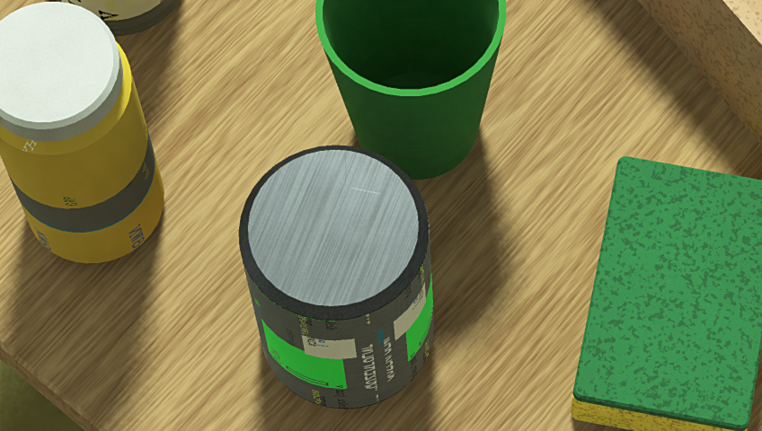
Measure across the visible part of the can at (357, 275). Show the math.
True size ~ 7.2 cm
Endpoints: (247, 282), (430, 271)
Apparent size = sqrt((430 - 247)**2 + (282 - 271)**2) = 183 px
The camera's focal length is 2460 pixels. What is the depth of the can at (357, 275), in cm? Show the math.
Distance from the camera = focal length * true size / apparent size = 2460 * 7.2 / 183 = 96.8 cm
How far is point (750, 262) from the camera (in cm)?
102.3
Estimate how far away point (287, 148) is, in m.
1.09
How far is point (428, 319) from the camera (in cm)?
100.7
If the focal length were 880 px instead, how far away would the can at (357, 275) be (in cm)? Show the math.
Distance from the camera = focal length * true size / apparent size = 880 * 7.2 / 183 = 34.6 cm
